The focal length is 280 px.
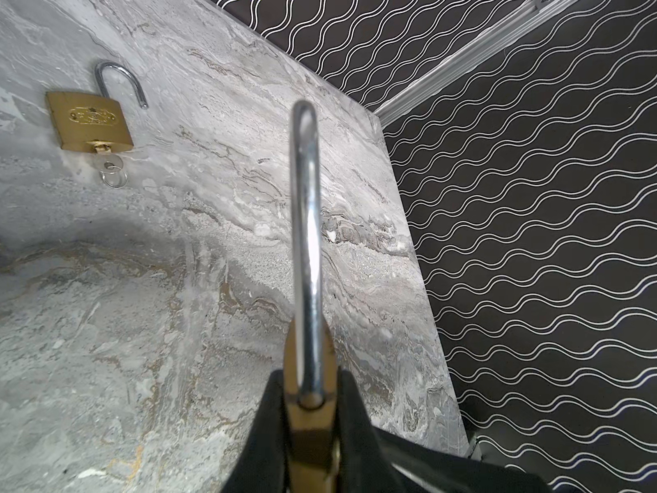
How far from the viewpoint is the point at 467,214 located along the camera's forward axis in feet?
2.053

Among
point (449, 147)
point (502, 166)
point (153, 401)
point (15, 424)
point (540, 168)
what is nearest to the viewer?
point (15, 424)

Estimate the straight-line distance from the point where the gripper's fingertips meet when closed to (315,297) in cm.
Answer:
4.7

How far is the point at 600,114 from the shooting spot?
489 millimetres

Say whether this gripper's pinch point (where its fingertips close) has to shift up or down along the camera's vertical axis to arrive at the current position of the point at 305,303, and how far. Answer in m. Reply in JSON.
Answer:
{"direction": "up", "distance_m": 0.033}

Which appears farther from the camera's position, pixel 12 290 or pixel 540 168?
pixel 540 168

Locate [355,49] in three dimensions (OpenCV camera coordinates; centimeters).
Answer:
(5.3, -37.3, 54.0)

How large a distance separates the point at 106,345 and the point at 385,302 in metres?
0.394

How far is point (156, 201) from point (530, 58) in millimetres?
719

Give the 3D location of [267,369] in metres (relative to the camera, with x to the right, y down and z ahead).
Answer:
(-0.064, 0.117, 0.286)

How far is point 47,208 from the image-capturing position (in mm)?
184

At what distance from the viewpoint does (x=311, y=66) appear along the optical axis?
55.1 centimetres

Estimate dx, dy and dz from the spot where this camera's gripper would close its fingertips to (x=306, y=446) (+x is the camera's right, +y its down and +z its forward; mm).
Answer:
(0, -3, -32)

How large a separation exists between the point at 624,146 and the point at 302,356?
2.173ft

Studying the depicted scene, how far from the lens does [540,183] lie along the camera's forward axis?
54.2 cm

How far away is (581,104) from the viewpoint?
1.661 ft

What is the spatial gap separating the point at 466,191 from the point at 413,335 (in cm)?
32.5

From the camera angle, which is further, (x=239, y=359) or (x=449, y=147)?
(x=449, y=147)

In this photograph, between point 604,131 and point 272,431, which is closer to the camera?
point 272,431

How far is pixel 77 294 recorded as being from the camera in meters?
0.186

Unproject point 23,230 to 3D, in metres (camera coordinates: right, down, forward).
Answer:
(-0.203, -0.010, 0.173)

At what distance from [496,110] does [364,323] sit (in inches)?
20.22

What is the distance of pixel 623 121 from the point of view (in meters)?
0.472

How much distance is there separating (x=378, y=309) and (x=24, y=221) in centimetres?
42.6

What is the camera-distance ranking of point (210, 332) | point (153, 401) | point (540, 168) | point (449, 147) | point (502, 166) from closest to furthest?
point (153, 401) → point (210, 332) → point (540, 168) → point (502, 166) → point (449, 147)

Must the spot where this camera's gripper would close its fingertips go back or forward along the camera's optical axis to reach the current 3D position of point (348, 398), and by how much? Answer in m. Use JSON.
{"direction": "back", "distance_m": 0.019}

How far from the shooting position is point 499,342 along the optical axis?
58.5 cm
